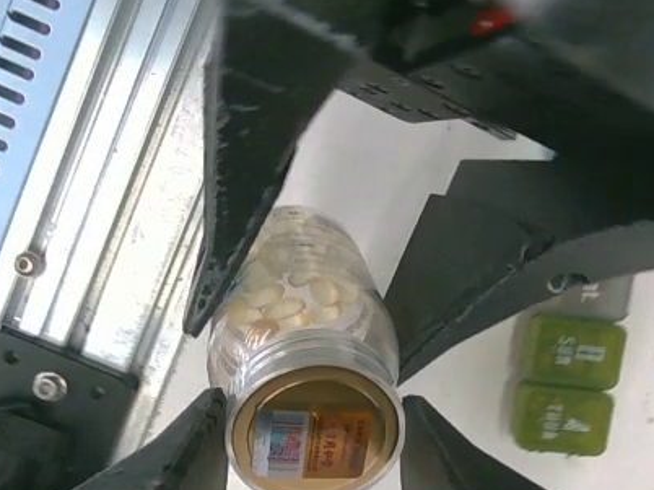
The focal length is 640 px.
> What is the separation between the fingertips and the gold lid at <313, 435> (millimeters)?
approx 13 millimeters
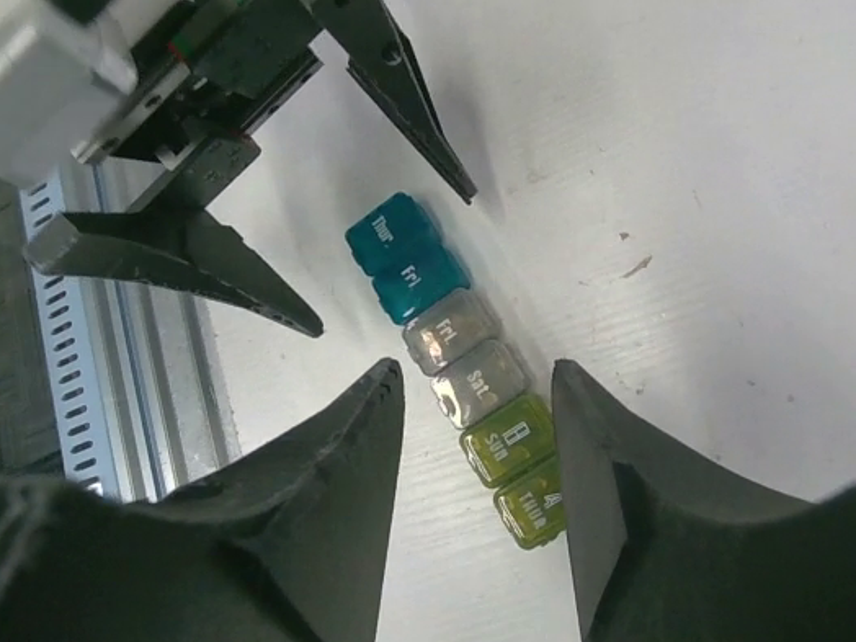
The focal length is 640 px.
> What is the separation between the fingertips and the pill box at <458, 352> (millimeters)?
approx 143 millimeters
